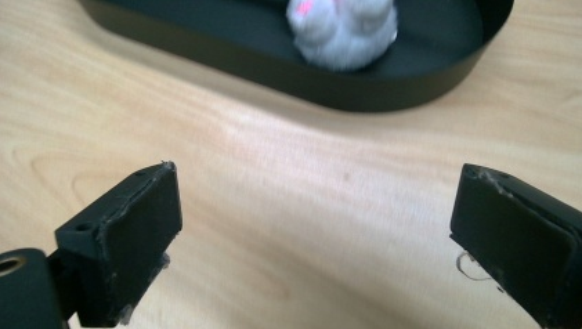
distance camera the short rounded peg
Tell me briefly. The camera can't see the short rounded peg from here.
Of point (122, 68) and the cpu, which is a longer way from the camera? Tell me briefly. I don't see any cpu in this image.
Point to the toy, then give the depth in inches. (342, 31), 5.7 inches
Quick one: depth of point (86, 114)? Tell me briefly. Measured from the camera, point (86, 114) is 6.9 inches away.
